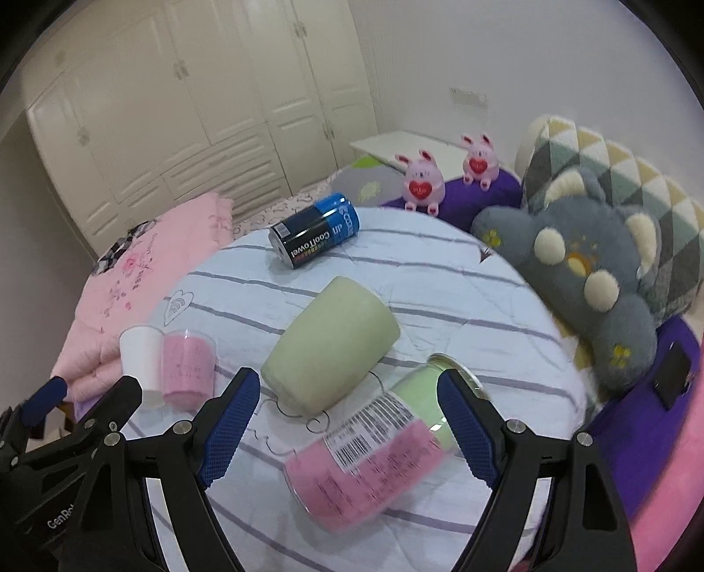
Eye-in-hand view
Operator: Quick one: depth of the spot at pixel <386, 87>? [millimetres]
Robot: 1366 millimetres
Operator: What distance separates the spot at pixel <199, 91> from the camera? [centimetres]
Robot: 111.2 centimetres
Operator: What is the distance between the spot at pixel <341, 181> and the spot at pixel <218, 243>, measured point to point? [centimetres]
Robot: 64.2 centimetres
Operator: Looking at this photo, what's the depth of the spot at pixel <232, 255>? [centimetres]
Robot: 41.2 centimetres
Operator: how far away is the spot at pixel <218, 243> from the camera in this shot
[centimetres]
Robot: 91.7 centimetres
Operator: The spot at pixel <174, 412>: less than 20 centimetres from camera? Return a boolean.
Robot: false
